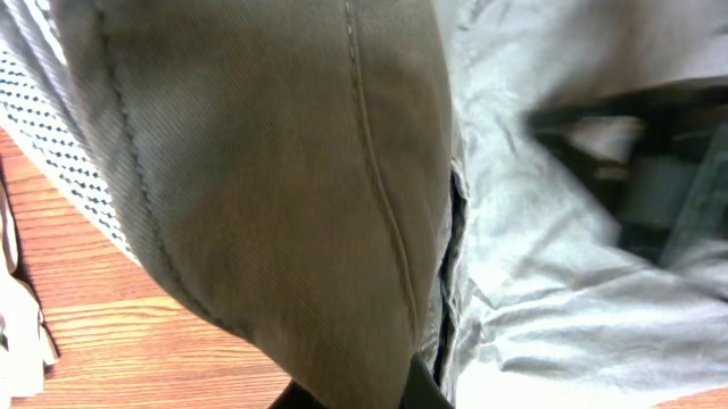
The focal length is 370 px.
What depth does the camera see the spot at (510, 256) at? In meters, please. 0.265 m.
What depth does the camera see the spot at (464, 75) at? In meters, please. 0.226 m.
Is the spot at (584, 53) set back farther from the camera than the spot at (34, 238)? Nope.
